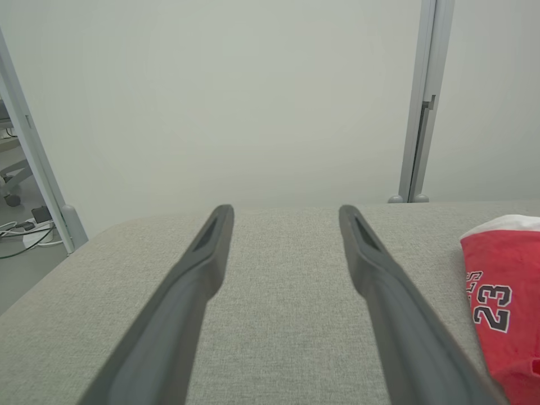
The z-distance from the camera to the spot at pixel (x=314, y=187) is 29.8 in.
Between the spot at pixel (x=126, y=49) and the spot at pixel (x=411, y=236), the one that comes first in depth is the spot at pixel (x=411, y=236).
Looking through the camera, the spot at pixel (x=338, y=255) is about 13.0 in away.
